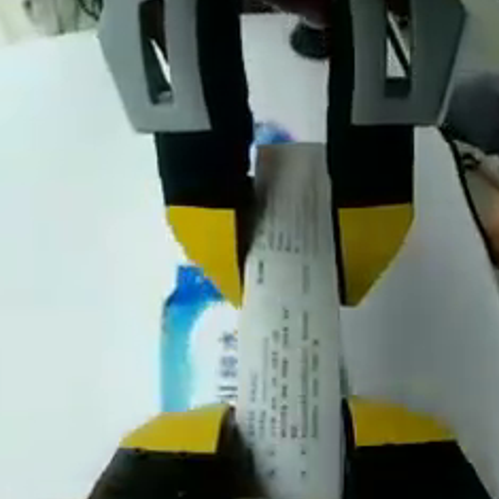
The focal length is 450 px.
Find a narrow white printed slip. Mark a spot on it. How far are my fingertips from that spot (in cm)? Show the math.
Where the fingertips would meet: pixel (279, 377), depth ≈ 12.4 cm
Narrow white printed slip: pixel (287, 410), depth ≈ 11.1 cm
Forward = object depth - fingertip depth = 11.1 - 12.4 = -1.3 cm
Right of the fingertips ≈ 0.2 cm
Down from the fingertips ≈ 0.5 cm
Distance = sqrt(forward^2 + right^2 + down^2) = sqrt((-1.3)^2 + 0.2^2 + 0.5^2) = 1.4 cm
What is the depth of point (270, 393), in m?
0.114
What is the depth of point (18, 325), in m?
0.317
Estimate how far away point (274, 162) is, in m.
0.159
